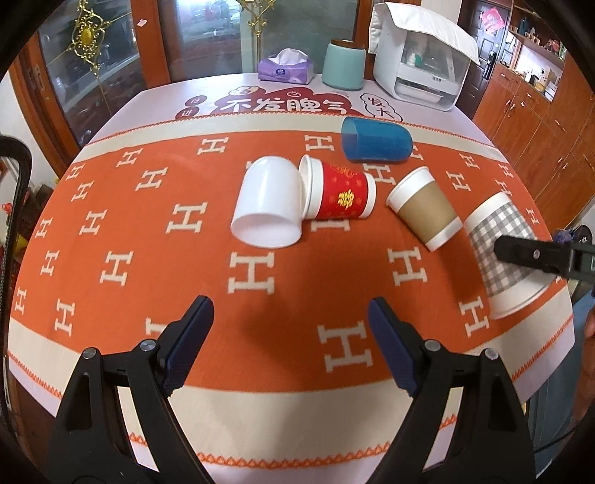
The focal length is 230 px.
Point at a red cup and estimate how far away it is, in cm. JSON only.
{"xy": [335, 192], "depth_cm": 21.9}
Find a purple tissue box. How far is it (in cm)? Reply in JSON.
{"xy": [300, 73], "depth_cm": 48.0}
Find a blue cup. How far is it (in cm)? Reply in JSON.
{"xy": [366, 138], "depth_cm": 29.0}
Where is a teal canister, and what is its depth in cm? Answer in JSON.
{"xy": [344, 66], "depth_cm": 44.8}
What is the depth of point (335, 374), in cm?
17.4
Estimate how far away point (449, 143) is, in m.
0.402
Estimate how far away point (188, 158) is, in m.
0.324
